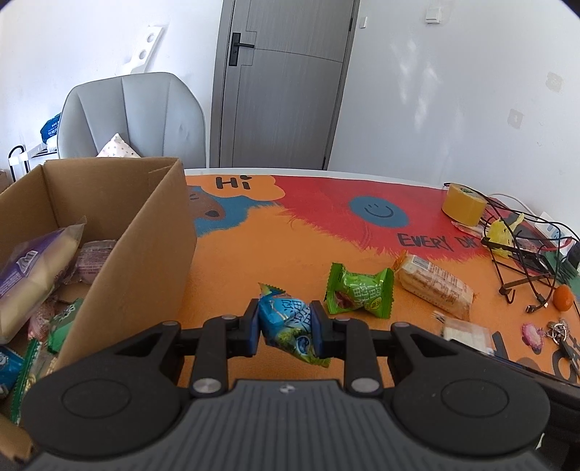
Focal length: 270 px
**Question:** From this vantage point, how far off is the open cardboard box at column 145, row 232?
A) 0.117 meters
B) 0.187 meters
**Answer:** A)

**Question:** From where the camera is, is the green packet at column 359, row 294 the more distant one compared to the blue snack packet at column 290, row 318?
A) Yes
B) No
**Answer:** A)

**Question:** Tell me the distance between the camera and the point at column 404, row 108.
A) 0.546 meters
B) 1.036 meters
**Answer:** B)

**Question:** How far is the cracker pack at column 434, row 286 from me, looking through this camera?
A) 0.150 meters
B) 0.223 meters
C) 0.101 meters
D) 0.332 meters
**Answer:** B)

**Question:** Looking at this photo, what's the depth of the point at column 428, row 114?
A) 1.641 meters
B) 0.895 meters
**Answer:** B)

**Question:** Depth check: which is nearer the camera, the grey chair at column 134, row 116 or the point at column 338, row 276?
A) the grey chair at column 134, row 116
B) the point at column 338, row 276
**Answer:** B)

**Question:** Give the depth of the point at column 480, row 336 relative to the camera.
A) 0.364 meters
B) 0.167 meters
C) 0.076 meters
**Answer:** B)

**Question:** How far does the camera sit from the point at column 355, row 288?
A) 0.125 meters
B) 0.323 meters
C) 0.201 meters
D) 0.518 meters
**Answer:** C)

